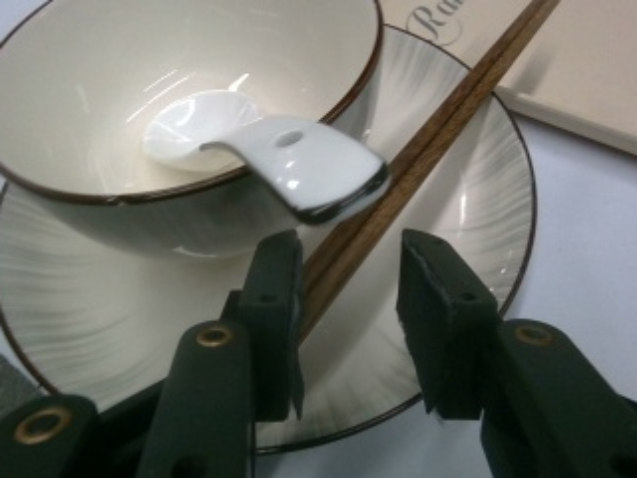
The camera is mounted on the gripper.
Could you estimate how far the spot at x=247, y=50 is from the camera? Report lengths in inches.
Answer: 6.2 in.
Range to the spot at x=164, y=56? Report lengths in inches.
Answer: 6.1 in.
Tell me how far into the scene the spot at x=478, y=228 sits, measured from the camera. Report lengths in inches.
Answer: 5.9 in.
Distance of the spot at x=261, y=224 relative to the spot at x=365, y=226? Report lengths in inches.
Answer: 1.0 in.
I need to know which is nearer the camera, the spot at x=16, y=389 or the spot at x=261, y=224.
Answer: The spot at x=261, y=224.
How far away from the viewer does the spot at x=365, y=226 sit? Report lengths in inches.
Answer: 4.4 in.
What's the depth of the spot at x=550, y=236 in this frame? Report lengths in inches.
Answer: 6.4 in.
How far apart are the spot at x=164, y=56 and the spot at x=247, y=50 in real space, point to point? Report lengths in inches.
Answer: 1.2 in.
